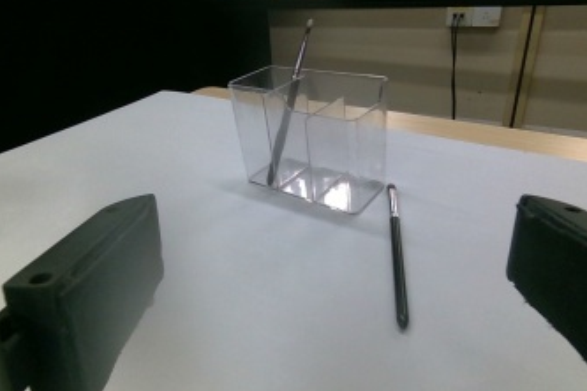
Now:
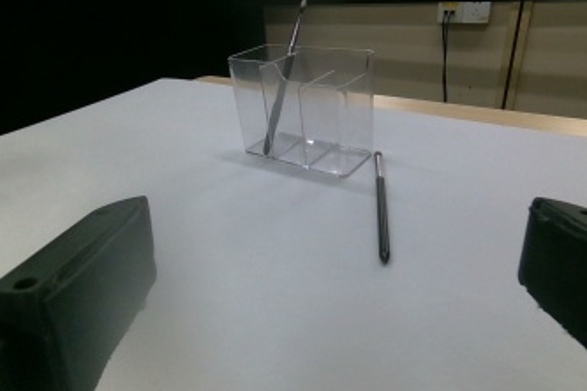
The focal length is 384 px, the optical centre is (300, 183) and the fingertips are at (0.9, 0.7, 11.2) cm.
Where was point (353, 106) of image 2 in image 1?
[364, 137]
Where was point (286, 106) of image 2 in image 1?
[291, 136]
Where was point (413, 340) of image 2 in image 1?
out of view
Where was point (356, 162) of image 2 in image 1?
[368, 197]
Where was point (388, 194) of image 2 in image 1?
[403, 238]
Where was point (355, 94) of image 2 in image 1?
[366, 125]
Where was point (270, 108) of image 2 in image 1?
[274, 137]
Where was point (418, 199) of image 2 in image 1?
[436, 244]
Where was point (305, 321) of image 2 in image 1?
out of view
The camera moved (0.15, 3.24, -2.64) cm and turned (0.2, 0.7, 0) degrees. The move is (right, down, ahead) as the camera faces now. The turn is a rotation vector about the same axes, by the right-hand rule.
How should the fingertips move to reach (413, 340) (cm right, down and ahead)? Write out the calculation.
In image 1: out of view, so can't triangulate
Depth ≈ 20.0 cm
Right of the camera = (x − centre x) × depth / focal length = (413 − 300) × 20.0 / 384 = 5.9 cm
Down from the camera = (y − centre y) × depth / focal length = (340 − 183) × 20.0 / 384 = 8.2 cm
Offset = (right, down, depth) − fingertips = (5.9, 8.2, 20.0) − (0.9, 0.7, 11.2) = (5.0, 7.5, 8.8) cm
Between the fingers? no
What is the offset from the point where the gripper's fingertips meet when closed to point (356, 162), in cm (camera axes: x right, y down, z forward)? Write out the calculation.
In image 1: (368, 197)
Lens distortion: small
Without the rotation = (368, 197) rotated by (-0.2, -0.7, 0) degrees = (363, 198)
Shift in y = 198 − 162 = 36 px
Pixels from centre = 198 − 183 = 15 px
Depth = (focal length × move down − pixels from centre × move ahead) / shift = (384 × 3.24 − 15 × (-2.64)) / 36 = (1244.16 − (-39.6)) / 36 = 1283.76 / 36 = 35.7 cm
Right of the camera = (x − centre x) × depth / focal length = (356 − 300) × 35.7 / 384 = 5.2 cm
Down from the camera = (y − centre y) × depth / focal length = (162 − 183) × 35.7 / 384 = -2.0 cm
Offset = (right, down, depth) − fingertips = (5.2, -2.0, 35.7) − (0.9, 0.7, 11.2) = (4.3, -2.7, 24.5) cm
Between the fingers? no
